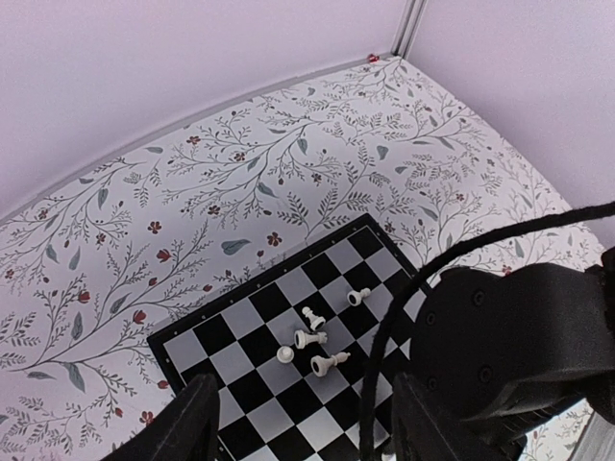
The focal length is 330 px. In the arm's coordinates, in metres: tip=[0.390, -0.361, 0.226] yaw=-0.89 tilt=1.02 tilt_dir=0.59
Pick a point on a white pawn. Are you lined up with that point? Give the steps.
White pawn: at (321, 365)
Spot straight below the gripper: (275, 404)
Gap right in the picture ≈ 0.039 m
Gap up in the picture ≈ 0.035 m
Picture right, in the arm's axes = (cos(yaw), sin(yaw)) = (cos(-0.89), sin(-0.89)) = (0.629, -0.777)
Picture up, in the arm's axes = (-sin(yaw), cos(yaw)) = (0.777, 0.629)
Move = gap right * picture right + gap up * picture up = 0.039 * (0.629, -0.777) + 0.035 * (0.777, 0.629) = (0.052, -0.008) m
Goal = tip + move = (0.390, -0.361) + (0.052, -0.008) = (0.442, -0.369) m
Length of the move = sqrt(0.052^2 + (-0.008)^2) = 0.053 m
Lined up (within 0.02 m)? 0.053 >= 0.02, so no
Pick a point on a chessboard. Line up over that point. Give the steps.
Chessboard: at (284, 413)
Spot straight below the gripper: (275, 404)
Gap right in the picture ≈ 0.009 m
Gap up in the picture ≈ -0.008 m
Picture right, in the arm's axes = (cos(yaw), sin(yaw)) = (cos(-0.89), sin(-0.89)) = (0.629, -0.777)
Picture up, in the arm's axes = (-sin(yaw), cos(yaw)) = (0.777, 0.629)
Move = gap right * picture right + gap up * picture up = 0.009 * (0.629, -0.777) + (-0.008) * (0.777, 0.629) = (-0.001, -0.012) m
Goal = tip + move = (0.390, -0.361) + (-0.001, -0.012) = (0.389, -0.373) m
Length of the move = sqrt((-0.001)^2 + (-0.012)^2) = 0.012 m
Already lined up (within 0.02 m)? 0.012 < 0.02, so yes
